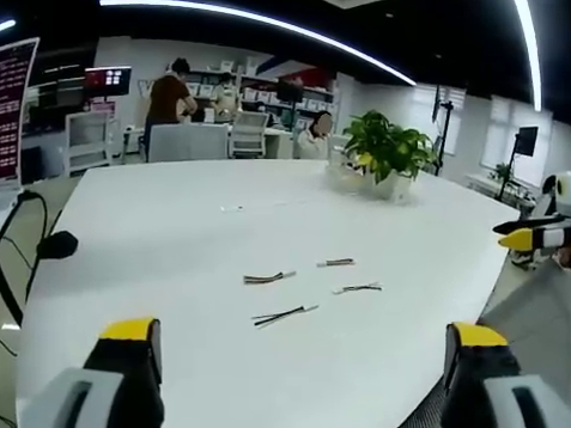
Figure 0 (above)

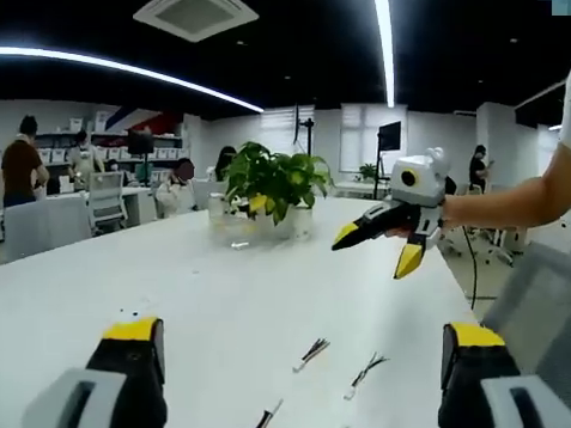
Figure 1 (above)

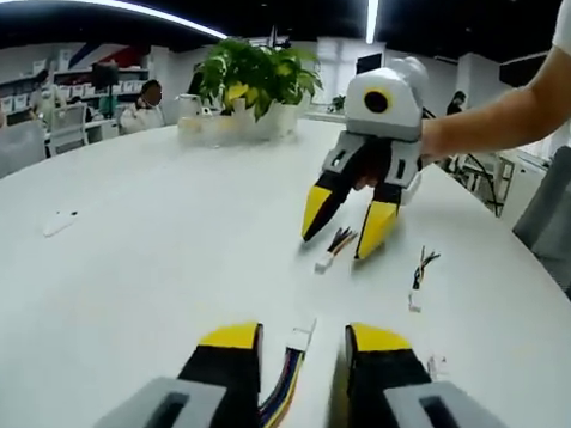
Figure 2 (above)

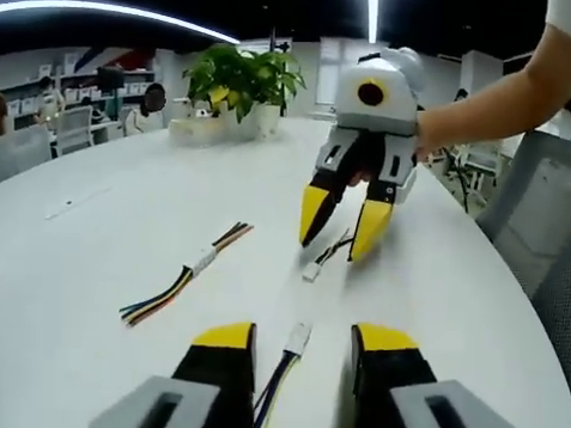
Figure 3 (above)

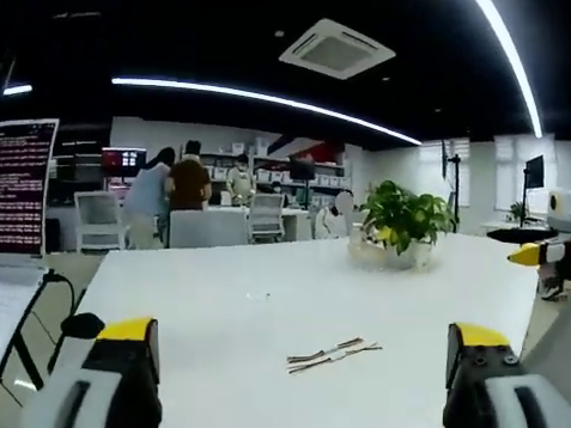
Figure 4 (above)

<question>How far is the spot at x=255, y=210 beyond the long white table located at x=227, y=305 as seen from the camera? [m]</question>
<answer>2.63</answer>
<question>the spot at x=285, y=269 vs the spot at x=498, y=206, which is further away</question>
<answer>spot at x=498, y=206</answer>
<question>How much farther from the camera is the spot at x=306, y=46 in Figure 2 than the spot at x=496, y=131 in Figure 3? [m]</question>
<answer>4.74</answer>
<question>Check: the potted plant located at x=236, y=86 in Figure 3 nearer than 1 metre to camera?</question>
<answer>yes</answer>
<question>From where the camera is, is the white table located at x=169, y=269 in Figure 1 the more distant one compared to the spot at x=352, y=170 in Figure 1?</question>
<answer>no</answer>
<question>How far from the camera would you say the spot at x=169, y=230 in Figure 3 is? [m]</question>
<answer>0.25</answer>
